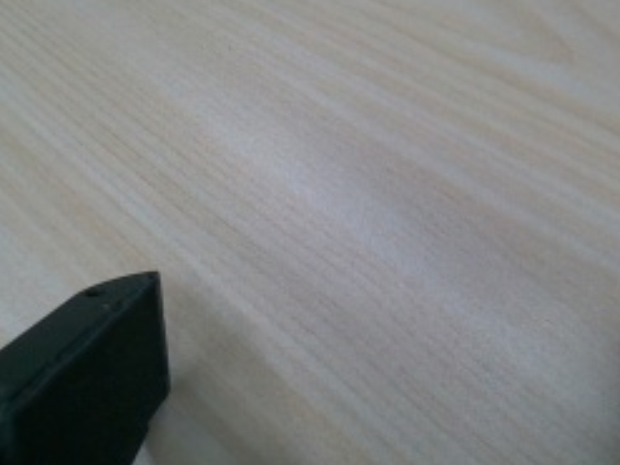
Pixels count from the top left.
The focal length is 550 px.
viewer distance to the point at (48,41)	15.1 centimeters
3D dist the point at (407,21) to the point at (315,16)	2.5 centimeters
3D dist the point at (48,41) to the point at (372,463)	13.2 centimeters
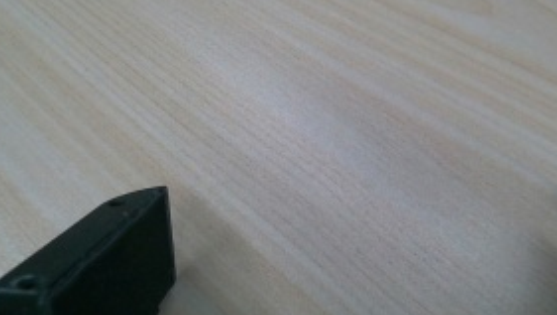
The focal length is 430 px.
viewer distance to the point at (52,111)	13.3 centimeters
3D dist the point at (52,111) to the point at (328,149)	8.0 centimeters
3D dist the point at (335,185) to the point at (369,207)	1.0 centimeters
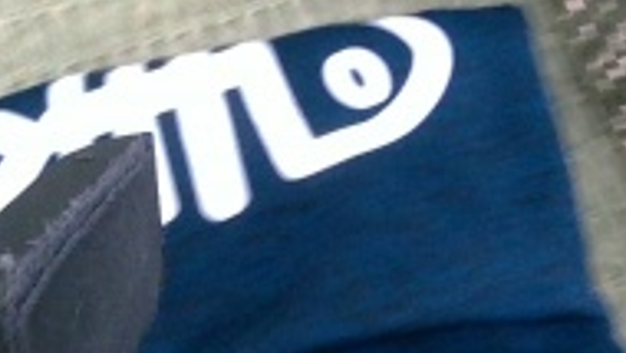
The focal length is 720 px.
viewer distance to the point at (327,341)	19.8 centimeters
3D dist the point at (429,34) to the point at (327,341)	10.5 centimeters
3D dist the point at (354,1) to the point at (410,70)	6.8 centimeters
